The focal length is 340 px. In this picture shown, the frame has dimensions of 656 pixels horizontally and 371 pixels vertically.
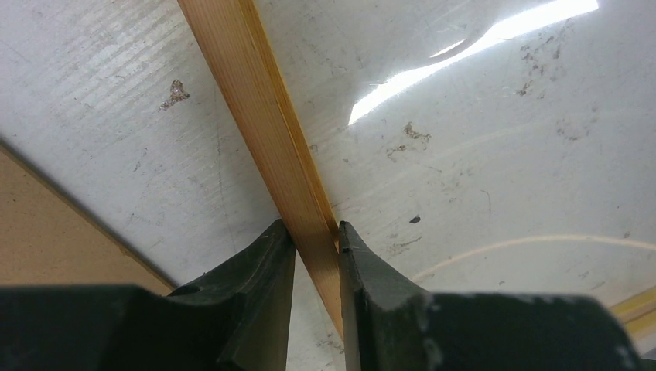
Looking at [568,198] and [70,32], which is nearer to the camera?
[70,32]

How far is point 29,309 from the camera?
1.28 inches

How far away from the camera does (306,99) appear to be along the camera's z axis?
0.420ft

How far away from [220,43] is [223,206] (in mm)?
66

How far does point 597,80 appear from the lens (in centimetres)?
15.7

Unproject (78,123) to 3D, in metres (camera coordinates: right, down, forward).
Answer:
(-0.084, -0.023, 0.113)

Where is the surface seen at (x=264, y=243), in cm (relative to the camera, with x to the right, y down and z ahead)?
(-2.1, 1.8, 11.1)

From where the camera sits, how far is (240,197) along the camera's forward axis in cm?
14.0

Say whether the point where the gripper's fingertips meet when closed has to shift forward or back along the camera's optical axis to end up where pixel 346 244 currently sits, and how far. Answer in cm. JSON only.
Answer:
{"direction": "back", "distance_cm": 3.8}

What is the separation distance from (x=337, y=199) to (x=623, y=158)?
167 millimetres

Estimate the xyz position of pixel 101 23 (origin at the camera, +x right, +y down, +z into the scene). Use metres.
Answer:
(-0.069, -0.051, 0.102)

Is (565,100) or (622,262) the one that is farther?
(622,262)

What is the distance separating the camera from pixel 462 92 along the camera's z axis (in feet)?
0.47

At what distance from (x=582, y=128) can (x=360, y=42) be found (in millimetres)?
129

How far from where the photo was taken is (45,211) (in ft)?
0.40

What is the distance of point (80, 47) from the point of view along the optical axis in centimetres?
10.3

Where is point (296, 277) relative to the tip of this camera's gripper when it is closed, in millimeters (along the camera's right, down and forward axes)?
(-10, 28, 19)

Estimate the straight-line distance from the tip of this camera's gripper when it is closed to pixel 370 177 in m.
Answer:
0.03

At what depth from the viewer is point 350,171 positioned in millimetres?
147

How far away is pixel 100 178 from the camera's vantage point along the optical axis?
12.3cm

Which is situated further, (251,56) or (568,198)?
(568,198)

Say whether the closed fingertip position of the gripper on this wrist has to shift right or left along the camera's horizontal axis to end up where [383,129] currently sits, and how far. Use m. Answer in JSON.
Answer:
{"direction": "right", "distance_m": 0.029}

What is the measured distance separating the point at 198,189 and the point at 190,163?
12 millimetres

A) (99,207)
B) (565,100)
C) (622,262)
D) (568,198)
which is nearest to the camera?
(99,207)

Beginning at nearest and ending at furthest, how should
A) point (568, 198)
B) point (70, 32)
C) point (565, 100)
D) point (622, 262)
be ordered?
point (70, 32) → point (565, 100) → point (568, 198) → point (622, 262)

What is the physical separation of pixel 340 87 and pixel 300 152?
3.0 cm

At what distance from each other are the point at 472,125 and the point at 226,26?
0.365 ft
